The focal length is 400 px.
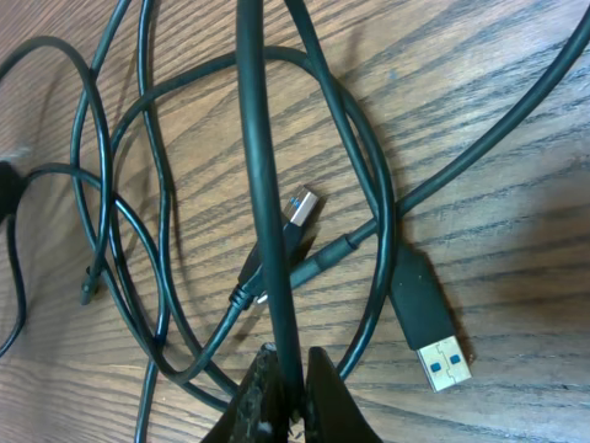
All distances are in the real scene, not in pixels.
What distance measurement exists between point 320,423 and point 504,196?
8.1 centimetres

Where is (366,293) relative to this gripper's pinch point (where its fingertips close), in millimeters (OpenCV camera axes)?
(23, -10, 39)

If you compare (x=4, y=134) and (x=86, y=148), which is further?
(x=4, y=134)

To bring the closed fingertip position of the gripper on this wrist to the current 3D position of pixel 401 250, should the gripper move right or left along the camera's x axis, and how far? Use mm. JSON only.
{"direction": "right", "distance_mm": 31}

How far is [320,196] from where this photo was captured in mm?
142

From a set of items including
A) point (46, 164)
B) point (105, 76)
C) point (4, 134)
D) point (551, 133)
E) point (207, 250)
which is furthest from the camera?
point (4, 134)

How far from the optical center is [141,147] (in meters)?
0.198

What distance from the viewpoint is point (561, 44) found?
0.098 m

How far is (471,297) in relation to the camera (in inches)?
4.52

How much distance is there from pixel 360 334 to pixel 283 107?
8.5 cm

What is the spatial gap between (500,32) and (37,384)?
342 millimetres

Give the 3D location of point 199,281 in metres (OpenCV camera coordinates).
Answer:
(-0.043, 0.027, 0.180)

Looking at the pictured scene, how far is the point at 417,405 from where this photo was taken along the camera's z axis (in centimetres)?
12.6

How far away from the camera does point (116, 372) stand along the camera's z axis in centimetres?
22.5

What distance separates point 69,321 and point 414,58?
24.9 centimetres

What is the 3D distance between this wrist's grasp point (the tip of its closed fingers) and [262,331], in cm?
6.8

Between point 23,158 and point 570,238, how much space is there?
0.315 m

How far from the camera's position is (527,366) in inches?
4.23

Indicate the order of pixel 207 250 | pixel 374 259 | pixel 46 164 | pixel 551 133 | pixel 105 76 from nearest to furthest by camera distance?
pixel 551 133 < pixel 374 259 < pixel 207 250 < pixel 105 76 < pixel 46 164

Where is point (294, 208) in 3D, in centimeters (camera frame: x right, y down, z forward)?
(0.0, -0.5, 14.3)

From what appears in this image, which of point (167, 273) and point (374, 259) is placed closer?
point (374, 259)

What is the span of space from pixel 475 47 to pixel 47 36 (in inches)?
9.77

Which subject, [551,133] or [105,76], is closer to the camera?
[551,133]

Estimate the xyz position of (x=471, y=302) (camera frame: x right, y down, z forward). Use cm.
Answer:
(5.1, 2.3, 11.5)

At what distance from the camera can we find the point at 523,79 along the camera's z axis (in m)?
0.104

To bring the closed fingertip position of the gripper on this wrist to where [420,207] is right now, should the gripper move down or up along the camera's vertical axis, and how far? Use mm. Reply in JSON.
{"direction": "up", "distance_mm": 39}

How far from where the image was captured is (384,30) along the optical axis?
0.408 ft
